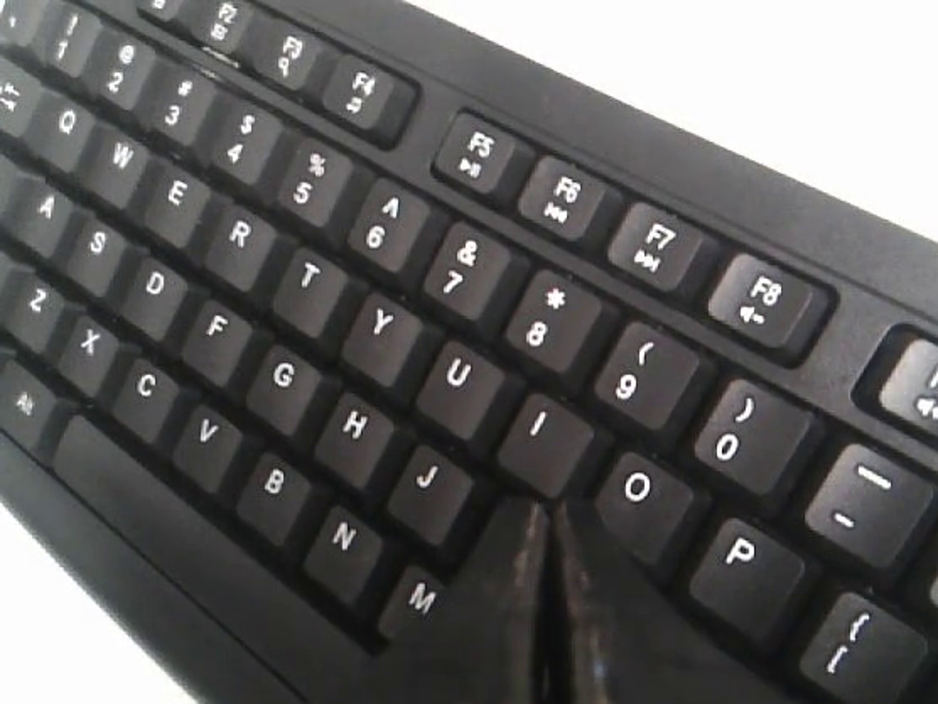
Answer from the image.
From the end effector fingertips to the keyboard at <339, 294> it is 7 cm.
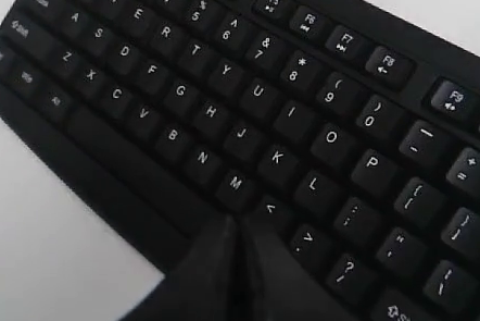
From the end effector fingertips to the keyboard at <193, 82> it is 14 cm.
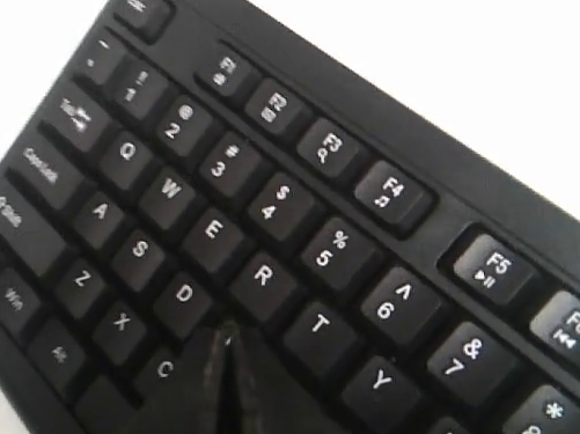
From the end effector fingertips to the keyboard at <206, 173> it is 7 cm.
